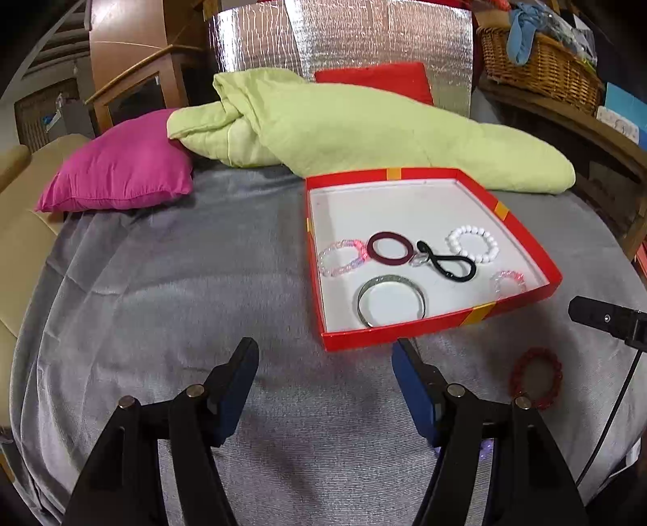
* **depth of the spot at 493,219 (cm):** 28.6
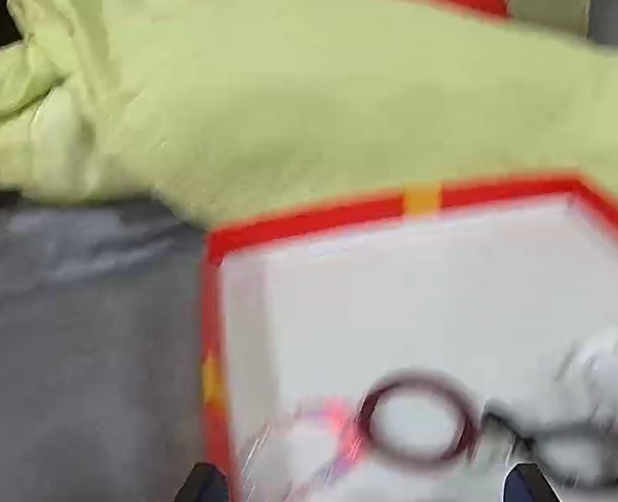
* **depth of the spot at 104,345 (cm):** 29.2
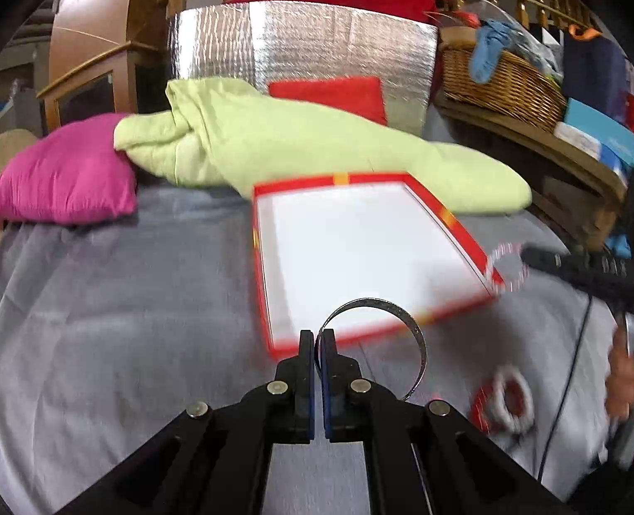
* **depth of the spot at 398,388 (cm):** 18.2
